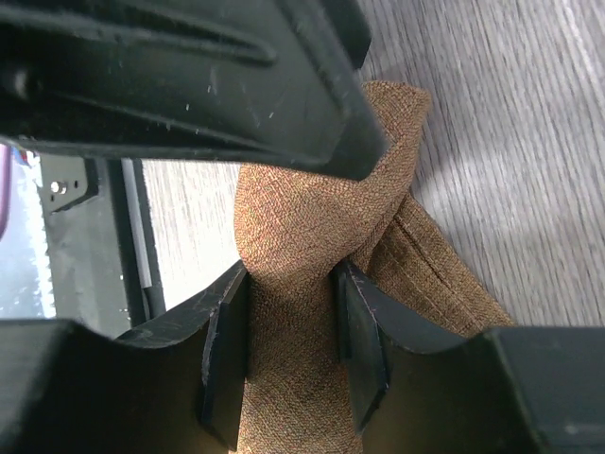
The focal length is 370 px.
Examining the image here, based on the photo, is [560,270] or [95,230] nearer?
[560,270]

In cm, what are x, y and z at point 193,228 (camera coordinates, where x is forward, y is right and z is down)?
(21.0, -6.3, 0.1)

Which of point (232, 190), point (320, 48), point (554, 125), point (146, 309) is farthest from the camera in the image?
point (146, 309)

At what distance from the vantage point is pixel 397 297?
13.8 cm

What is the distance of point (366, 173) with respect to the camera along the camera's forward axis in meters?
0.090

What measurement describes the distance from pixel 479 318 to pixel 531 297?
0.017 metres

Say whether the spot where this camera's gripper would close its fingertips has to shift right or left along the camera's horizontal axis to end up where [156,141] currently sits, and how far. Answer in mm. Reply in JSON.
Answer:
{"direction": "left", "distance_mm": 28}

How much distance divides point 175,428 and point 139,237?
0.210 m

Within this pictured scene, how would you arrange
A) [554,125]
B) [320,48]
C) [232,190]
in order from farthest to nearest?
[232,190] → [554,125] → [320,48]

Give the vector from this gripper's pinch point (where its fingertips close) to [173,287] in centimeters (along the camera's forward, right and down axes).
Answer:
(7.3, -7.6, 1.8)

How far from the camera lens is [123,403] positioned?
48 millimetres

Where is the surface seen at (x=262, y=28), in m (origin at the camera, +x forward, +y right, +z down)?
(0.065, -0.007, -0.035)

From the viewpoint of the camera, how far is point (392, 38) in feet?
0.460

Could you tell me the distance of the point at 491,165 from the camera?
12.3cm

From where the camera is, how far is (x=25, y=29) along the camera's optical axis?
65mm

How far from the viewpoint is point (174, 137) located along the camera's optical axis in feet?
0.255

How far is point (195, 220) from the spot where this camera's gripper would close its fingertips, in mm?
86

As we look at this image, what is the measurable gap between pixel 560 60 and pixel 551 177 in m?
0.035

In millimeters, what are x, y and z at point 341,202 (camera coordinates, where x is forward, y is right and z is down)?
(116, 12, -7)

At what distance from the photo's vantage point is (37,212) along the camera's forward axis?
1.039 ft

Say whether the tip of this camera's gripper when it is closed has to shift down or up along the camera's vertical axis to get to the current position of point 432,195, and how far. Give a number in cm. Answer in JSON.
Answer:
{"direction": "up", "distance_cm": 2.9}

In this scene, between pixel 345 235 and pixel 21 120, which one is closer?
pixel 21 120

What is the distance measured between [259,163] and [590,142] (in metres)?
0.098

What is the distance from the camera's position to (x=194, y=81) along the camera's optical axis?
0.236 feet

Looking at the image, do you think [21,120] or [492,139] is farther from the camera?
[492,139]

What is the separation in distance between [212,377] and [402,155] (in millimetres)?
85

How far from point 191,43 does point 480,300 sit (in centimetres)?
11.5
